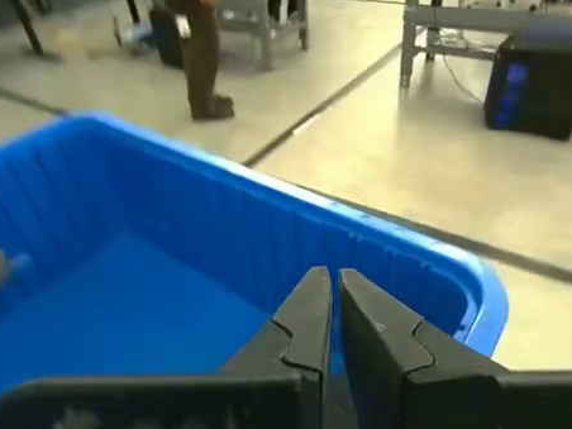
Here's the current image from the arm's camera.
### Estimate depth: point column 320, row 206. Round it. Use a full sentence.
Point column 320, row 206 has a depth from the camera of 0.4 meters.

### Estimate depth: point column 535, row 31. Round it. Use a full sentence.
Point column 535, row 31 has a depth from the camera of 2.3 meters.

### Estimate depth: point column 427, row 256. Round it. Use a full sentence.
Point column 427, row 256 has a depth from the camera of 0.3 meters.

### Estimate depth: point column 540, row 187. Round it. Use a full sentence.
Point column 540, row 187 has a depth from the camera of 2.0 meters.

### Estimate depth: point column 90, row 109. Round it. Use a full sentence.
Point column 90, row 109 has a depth from the camera of 3.2 meters.

### Estimate depth: point column 243, row 120. Round it. Use a full sentence.
Point column 243, row 120 has a depth from the camera of 2.8 meters.

### does the camera sit more than 6 meters from point column 490, row 20
Return a boolean.
False

